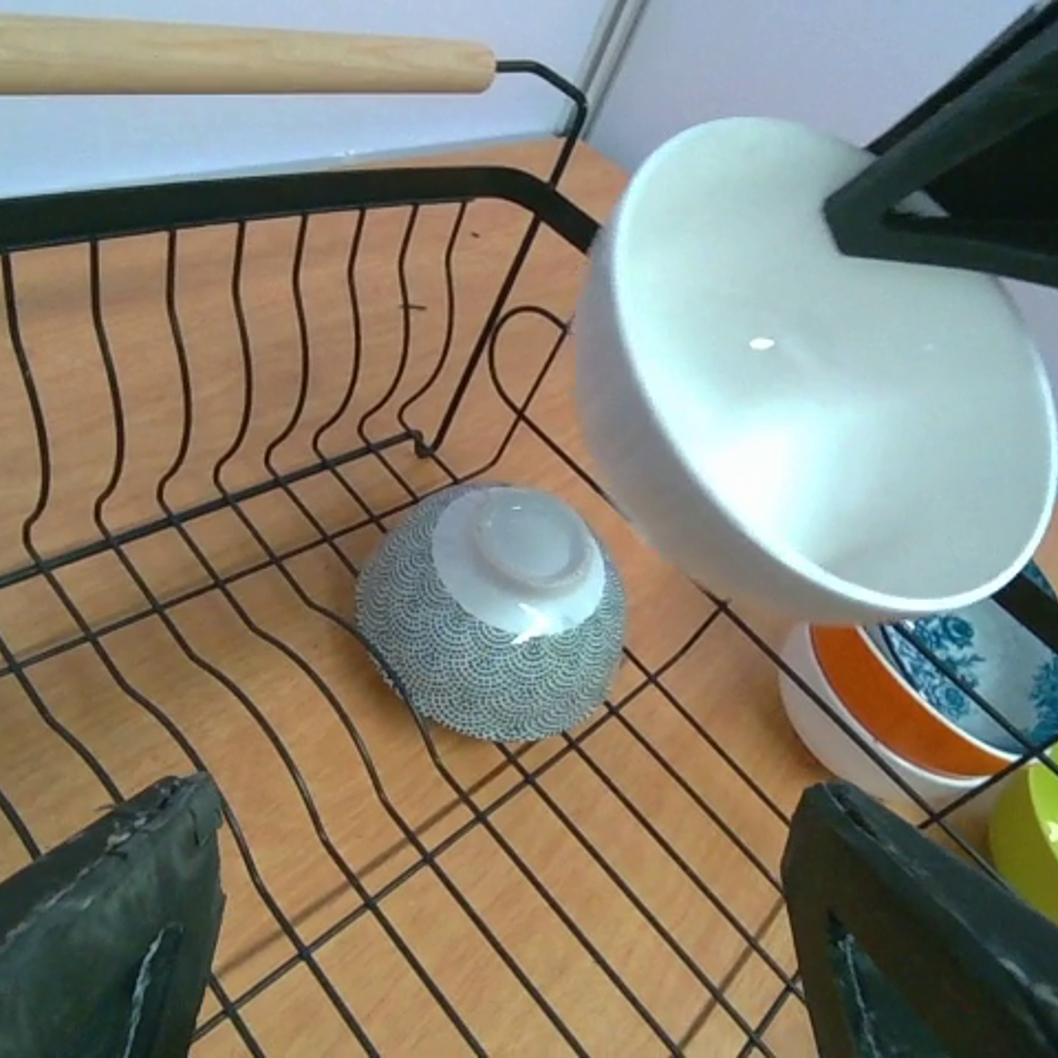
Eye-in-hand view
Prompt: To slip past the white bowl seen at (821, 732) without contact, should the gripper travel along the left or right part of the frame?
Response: Left

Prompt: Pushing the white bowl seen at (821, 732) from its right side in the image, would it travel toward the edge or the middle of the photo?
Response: The middle

